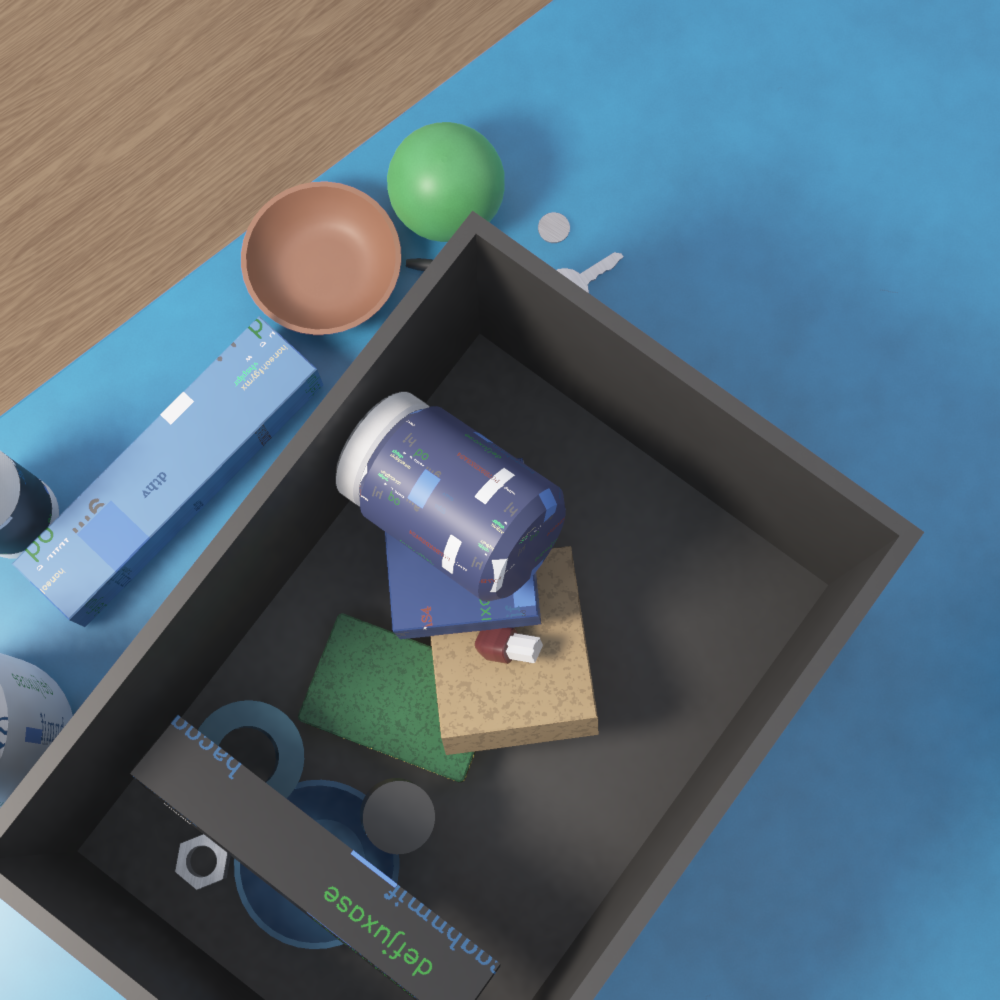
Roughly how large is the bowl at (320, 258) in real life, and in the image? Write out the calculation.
Real size ≈ 9.0 cm
Opposite edges: (241, 258), (400, 258)
Apparent size = 400 - 241 = 159 px
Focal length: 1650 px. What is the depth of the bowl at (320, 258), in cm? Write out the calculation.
Distance = focal length × real size / apparent size = 1650 × 9.0 / 159 = 93.4 cm
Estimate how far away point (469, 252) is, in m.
0.799
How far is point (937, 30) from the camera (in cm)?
98.8
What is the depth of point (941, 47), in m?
0.986
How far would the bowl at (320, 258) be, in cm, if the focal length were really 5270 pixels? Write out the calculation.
Distance = focal length × real size / apparent size = 5270 × 9.0 / 159 = 298.3 cm
